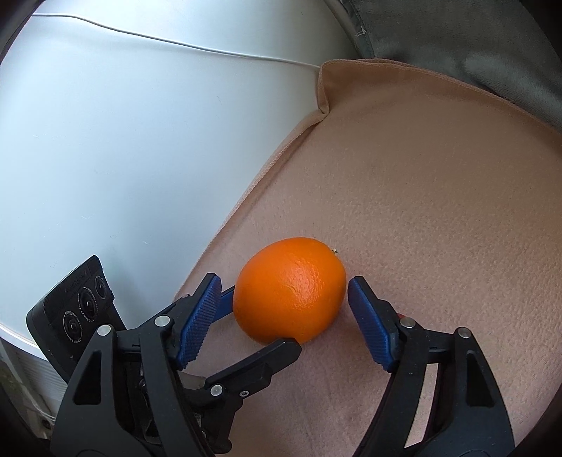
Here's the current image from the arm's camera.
| distance camera to the spot at pixel column 191, row 394 | 3.0 inches. |
| the orange/the spot at pixel column 132, row 183 closer to camera | The orange. |
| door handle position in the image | Not visible. |
